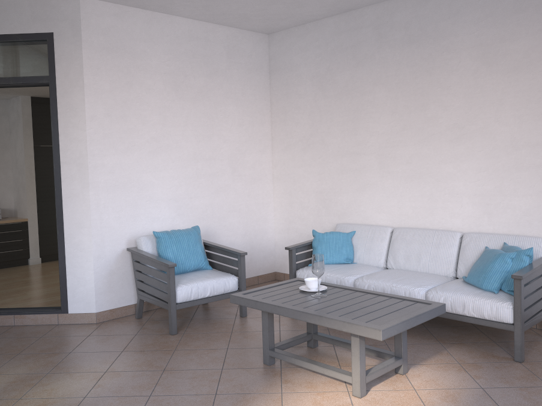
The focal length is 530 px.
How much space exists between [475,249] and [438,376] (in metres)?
1.31

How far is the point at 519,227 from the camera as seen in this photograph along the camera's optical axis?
4330 millimetres

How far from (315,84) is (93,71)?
2.31 metres

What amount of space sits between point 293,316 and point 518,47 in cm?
282

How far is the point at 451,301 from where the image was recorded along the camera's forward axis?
3.92m

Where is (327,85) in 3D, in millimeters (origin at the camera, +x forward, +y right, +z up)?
(5622, 597, 1245)

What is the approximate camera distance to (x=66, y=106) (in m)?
4.66

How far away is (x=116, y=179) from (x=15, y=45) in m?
1.46

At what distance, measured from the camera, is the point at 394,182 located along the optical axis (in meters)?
5.13

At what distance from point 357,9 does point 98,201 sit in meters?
3.12

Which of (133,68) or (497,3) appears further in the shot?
(133,68)

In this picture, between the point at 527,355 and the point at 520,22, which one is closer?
the point at 527,355

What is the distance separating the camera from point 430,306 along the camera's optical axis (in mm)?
3315

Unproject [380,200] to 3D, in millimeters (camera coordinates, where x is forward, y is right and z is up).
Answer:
(5258, 1076, 30)

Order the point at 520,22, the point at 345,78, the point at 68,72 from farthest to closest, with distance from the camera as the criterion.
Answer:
the point at 345,78, the point at 68,72, the point at 520,22

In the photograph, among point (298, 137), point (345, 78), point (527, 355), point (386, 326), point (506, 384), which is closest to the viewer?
point (386, 326)

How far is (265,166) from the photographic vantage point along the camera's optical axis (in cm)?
622

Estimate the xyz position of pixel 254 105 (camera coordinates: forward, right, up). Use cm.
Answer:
(607, -19, 112)

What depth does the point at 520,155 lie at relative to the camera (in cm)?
428

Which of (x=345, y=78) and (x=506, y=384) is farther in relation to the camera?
(x=345, y=78)

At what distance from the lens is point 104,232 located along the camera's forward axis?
4822mm

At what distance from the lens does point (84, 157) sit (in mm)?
4690

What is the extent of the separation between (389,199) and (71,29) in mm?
3306
